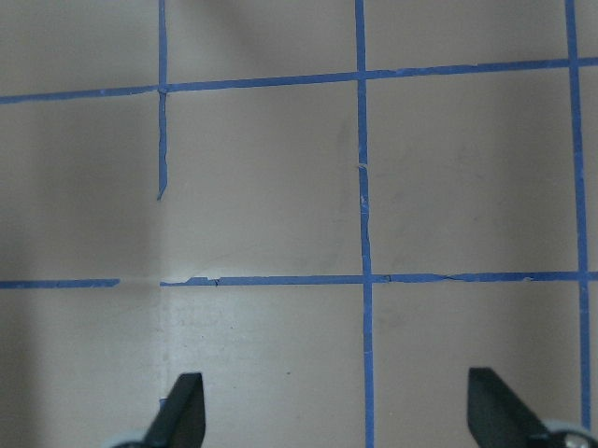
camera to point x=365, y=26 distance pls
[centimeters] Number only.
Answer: 51.5
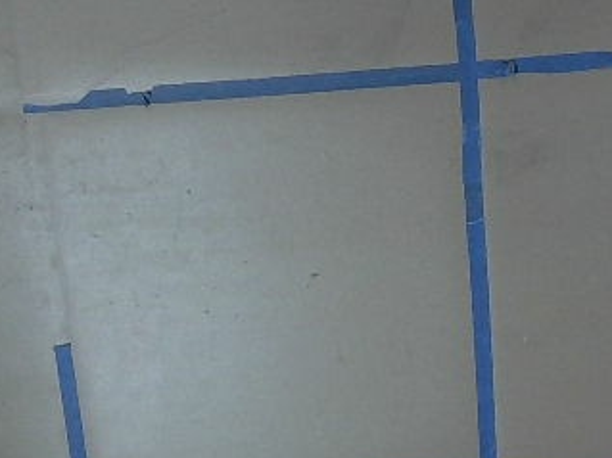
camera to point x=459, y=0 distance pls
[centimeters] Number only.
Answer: 47.4
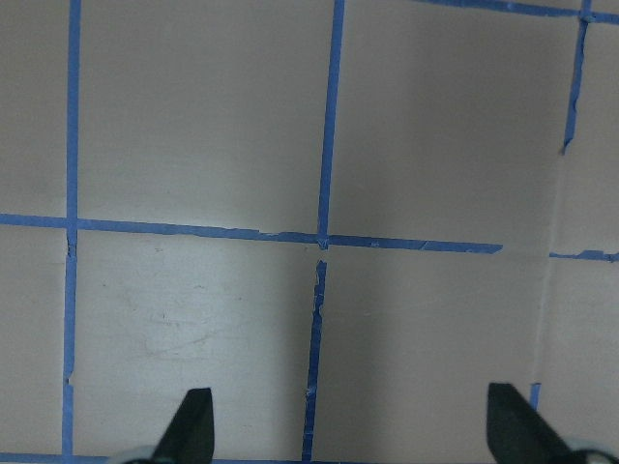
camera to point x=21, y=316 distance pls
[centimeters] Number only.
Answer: 43.5
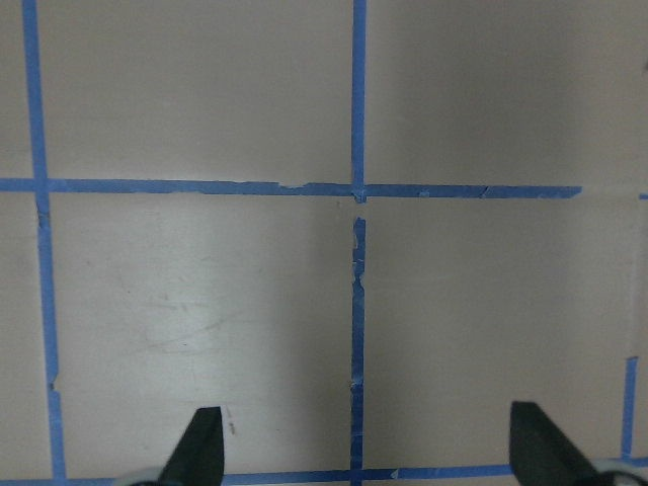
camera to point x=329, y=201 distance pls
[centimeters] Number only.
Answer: 37.2
